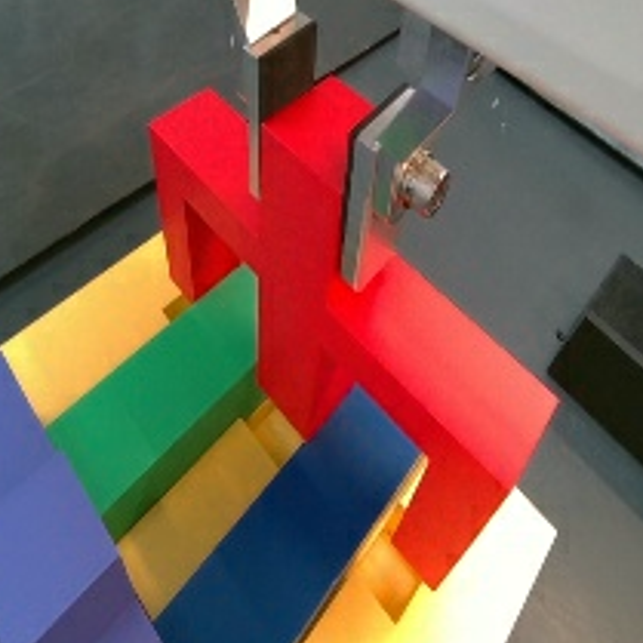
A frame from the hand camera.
pixel [306, 124] range from camera: 0.135 m
farther from camera (pixel [589, 336] vs pixel [244, 407]): Pixel [589, 336]
more distant of pixel [493, 315] / pixel [164, 463]: Pixel [493, 315]
